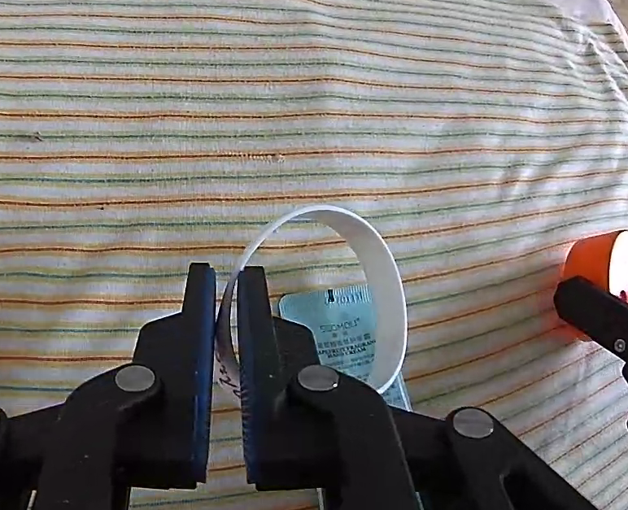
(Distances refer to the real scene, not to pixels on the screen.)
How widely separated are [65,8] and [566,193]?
254mm

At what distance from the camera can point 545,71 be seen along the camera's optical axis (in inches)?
10.61

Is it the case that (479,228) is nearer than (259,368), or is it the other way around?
(259,368)

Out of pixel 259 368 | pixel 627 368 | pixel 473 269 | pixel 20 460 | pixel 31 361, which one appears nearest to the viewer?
pixel 20 460

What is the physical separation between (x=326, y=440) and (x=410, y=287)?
11.5cm

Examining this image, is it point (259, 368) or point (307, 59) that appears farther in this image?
point (307, 59)

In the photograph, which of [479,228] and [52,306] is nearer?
[52,306]

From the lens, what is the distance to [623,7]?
1.203 metres

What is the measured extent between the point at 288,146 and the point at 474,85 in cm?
11.7

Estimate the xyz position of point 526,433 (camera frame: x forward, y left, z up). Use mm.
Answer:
(178, -85, -73)

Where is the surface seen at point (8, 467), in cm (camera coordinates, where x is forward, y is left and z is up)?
(6.3, 4.4, -3.6)

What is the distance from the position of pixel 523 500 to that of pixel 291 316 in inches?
4.15

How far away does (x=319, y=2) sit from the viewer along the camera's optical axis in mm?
223

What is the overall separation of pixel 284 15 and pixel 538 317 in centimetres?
17.6

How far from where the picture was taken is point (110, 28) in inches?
6.99

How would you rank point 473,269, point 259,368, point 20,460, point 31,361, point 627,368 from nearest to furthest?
point 20,460
point 259,368
point 31,361
point 627,368
point 473,269

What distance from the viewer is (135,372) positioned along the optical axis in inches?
3.13

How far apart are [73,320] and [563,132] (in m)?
0.258

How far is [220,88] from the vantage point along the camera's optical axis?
7.30 inches

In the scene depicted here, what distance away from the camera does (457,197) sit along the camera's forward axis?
20.6 centimetres

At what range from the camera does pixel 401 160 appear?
0.669 ft

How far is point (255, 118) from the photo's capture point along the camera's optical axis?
0.610 feet

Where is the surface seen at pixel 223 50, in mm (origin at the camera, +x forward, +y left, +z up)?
(193, 36, 84)
